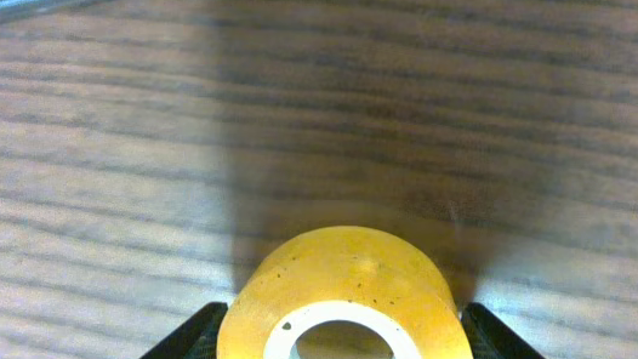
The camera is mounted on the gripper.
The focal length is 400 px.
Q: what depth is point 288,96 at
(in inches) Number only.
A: 3.4
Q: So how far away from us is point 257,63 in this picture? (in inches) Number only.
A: 3.4
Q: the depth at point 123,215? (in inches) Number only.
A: 4.1
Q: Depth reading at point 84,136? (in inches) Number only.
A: 3.9
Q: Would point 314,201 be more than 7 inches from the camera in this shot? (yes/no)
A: No.
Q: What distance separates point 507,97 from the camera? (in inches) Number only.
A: 3.1
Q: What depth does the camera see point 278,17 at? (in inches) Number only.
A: 3.2
